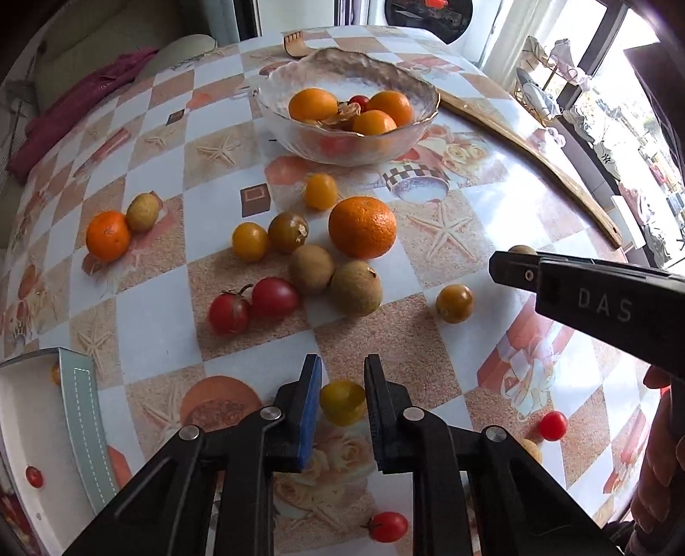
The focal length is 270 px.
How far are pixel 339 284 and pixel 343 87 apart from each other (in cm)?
19.1

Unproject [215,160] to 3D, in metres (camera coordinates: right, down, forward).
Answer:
(-0.101, -0.095, 0.184)

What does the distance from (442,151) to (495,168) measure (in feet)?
0.167

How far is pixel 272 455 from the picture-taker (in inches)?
2.38

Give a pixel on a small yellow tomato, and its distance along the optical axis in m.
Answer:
(343, 401), 0.107 m

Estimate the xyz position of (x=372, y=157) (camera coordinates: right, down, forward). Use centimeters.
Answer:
(1.9, -7.7, 15.8)

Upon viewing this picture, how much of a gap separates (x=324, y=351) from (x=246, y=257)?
67 mm

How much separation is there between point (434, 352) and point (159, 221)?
20.5cm

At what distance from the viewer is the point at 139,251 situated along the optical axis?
0.505 ft

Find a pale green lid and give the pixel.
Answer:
[84,414]

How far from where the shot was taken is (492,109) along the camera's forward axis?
0.755 feet

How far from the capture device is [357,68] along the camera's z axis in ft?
0.610

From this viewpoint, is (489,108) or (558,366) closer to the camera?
(558,366)

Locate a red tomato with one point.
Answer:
(34, 476)

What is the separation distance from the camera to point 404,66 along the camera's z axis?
9.96 inches

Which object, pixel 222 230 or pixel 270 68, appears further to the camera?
pixel 270 68

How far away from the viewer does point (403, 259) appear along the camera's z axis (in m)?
0.158

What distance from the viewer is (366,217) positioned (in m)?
0.132

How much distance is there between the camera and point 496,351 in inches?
5.48

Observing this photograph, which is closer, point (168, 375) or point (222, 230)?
point (168, 375)

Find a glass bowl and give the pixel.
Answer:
(296, 73)
